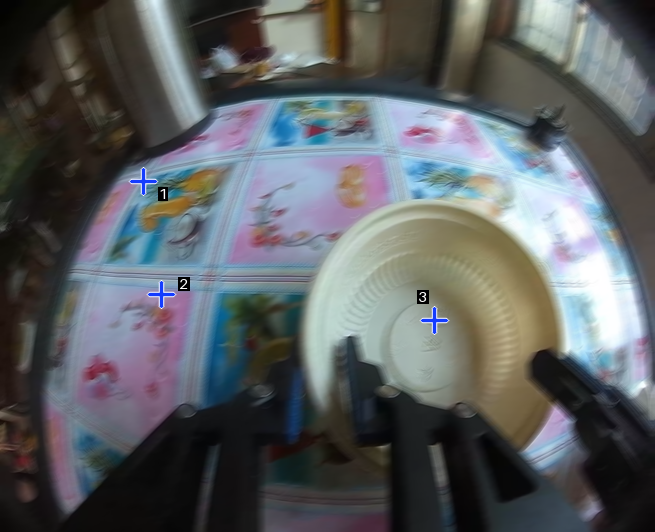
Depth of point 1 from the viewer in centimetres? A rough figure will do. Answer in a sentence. I'd say 23 cm.
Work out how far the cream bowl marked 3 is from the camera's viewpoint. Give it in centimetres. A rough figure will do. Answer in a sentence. The camera is 15 cm from the cream bowl marked 3.
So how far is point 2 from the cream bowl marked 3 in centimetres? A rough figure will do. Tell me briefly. Looks like 20 cm.
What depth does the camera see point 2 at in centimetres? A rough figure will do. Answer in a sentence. The depth is 17 cm.
